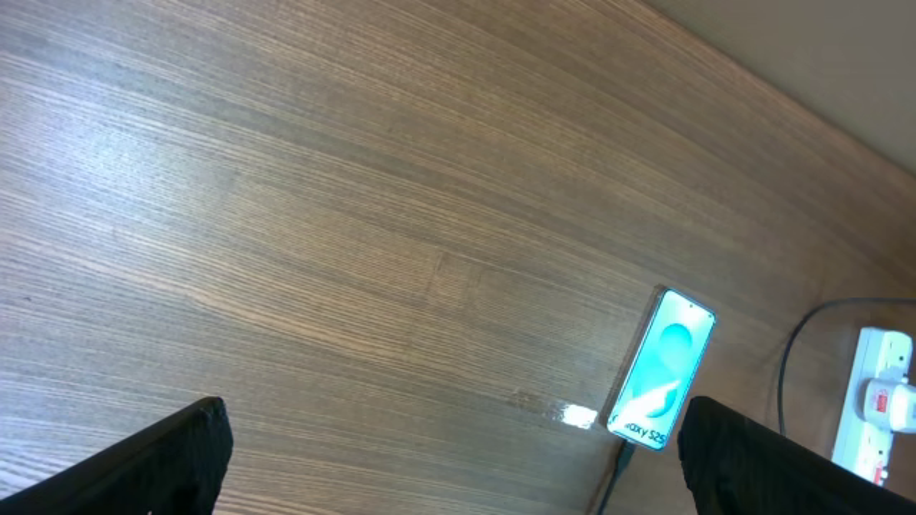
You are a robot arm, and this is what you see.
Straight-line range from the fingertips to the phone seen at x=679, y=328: 41.0cm.
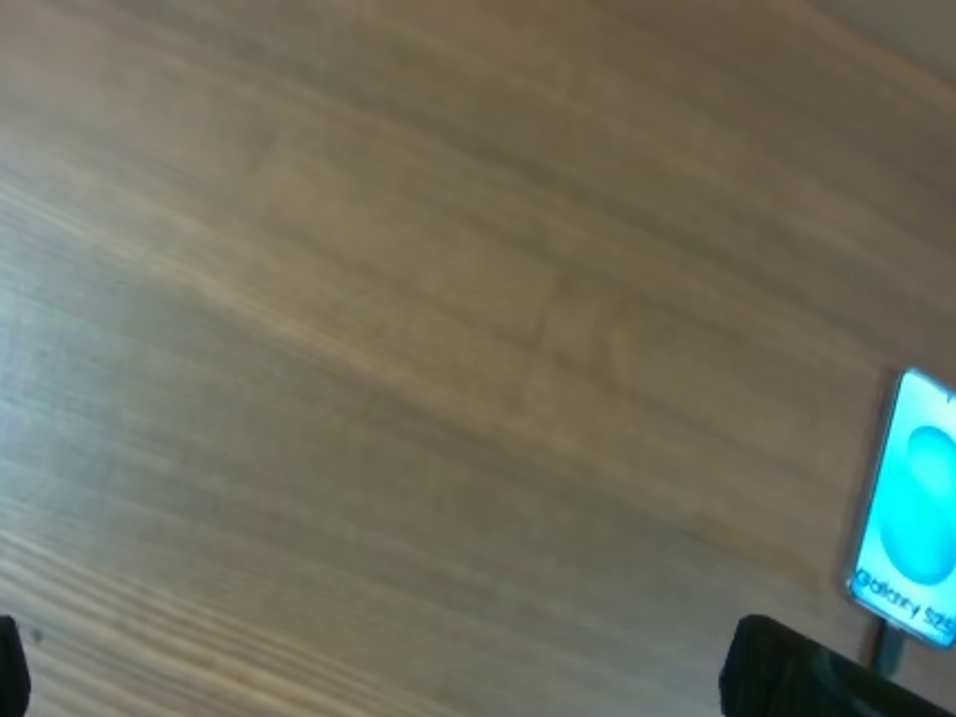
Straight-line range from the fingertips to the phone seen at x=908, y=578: 41.1cm.
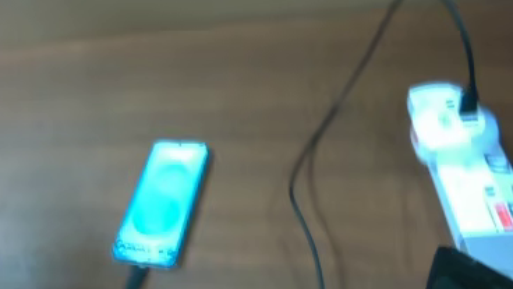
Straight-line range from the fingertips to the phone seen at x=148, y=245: 36.6cm.
